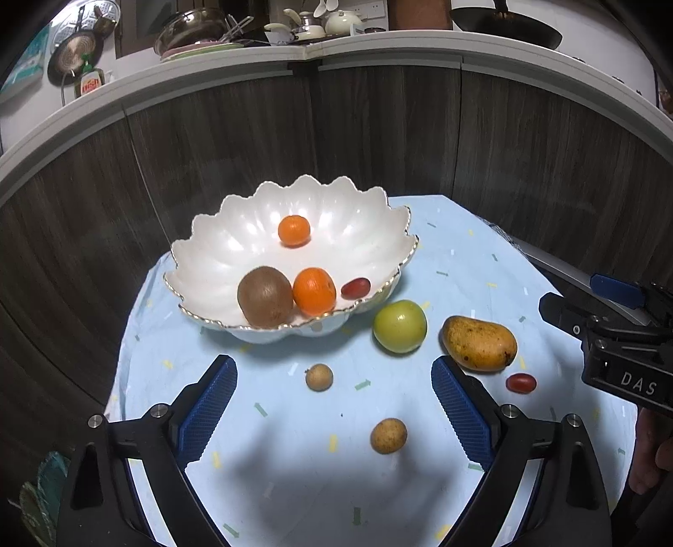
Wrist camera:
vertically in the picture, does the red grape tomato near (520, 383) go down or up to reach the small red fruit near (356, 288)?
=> up
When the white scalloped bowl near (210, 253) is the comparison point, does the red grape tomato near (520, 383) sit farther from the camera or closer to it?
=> closer
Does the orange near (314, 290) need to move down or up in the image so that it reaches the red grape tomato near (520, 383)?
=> down
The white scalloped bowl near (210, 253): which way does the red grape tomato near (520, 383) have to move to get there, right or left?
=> left
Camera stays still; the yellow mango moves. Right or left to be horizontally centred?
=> left
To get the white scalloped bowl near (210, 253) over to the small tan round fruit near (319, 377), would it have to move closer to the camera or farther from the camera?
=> closer
